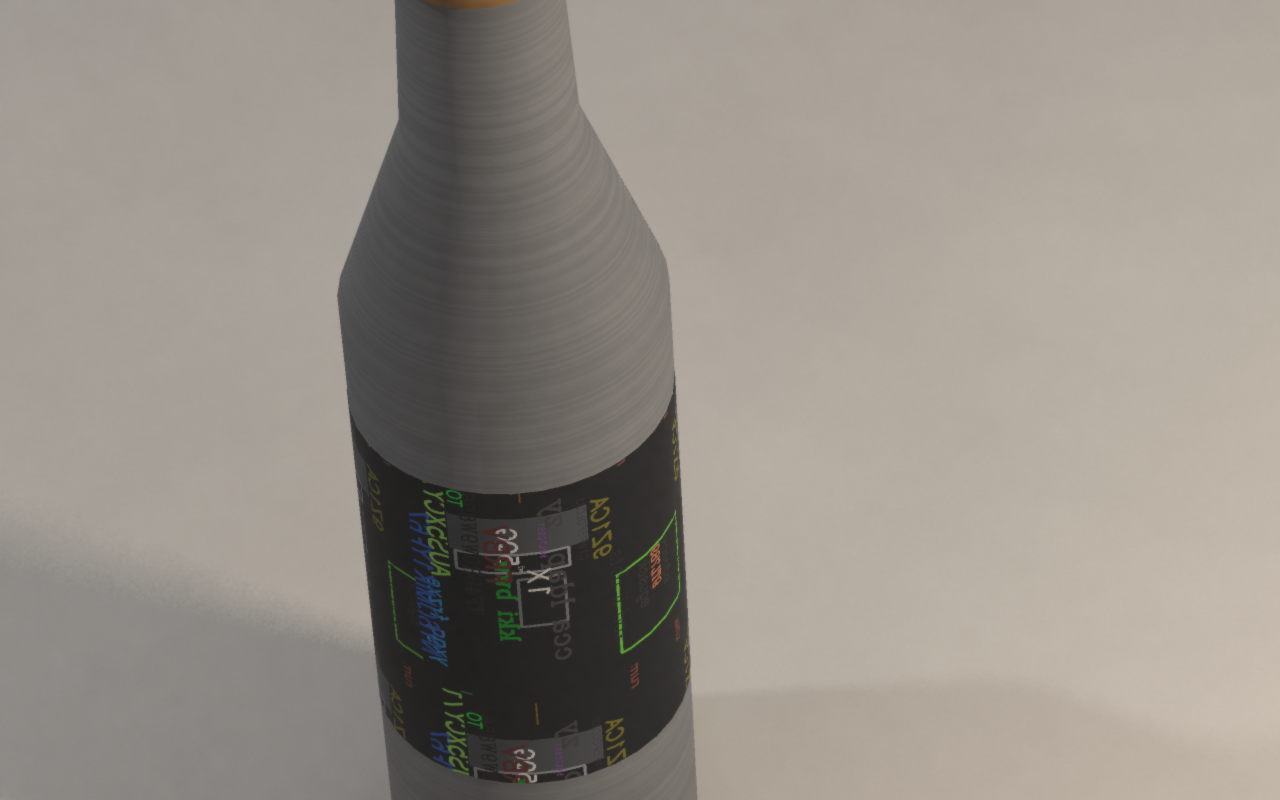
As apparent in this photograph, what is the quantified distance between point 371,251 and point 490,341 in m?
0.03

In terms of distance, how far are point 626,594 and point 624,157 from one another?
0.777 feet

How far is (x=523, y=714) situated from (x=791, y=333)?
0.611 feet

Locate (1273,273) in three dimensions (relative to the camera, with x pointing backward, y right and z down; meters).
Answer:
(-1.211, 0.137, -0.027)

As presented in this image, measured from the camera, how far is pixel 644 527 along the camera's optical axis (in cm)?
102.4

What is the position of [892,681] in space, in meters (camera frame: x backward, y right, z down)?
(-1.125, 0.051, 0.057)

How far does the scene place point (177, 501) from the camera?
1.17m

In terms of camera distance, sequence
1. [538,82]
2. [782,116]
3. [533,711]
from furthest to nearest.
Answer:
[782,116], [533,711], [538,82]

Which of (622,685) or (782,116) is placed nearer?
(622,685)

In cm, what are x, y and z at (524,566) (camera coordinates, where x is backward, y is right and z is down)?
(-101.5, -2.1, 3.0)

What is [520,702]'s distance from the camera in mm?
1039

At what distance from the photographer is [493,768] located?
105.2 centimetres

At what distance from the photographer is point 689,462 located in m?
1.18

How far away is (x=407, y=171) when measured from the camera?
0.98 meters

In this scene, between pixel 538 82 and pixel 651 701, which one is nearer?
pixel 538 82

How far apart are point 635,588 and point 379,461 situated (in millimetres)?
55

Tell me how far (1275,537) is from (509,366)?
22.9 cm

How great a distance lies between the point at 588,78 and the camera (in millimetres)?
1270

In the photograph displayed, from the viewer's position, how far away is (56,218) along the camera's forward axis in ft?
4.08

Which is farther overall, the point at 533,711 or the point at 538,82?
the point at 533,711

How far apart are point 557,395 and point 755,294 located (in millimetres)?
229

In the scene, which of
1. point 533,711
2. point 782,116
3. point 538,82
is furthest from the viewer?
point 782,116

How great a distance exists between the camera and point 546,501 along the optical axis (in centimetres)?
100.5
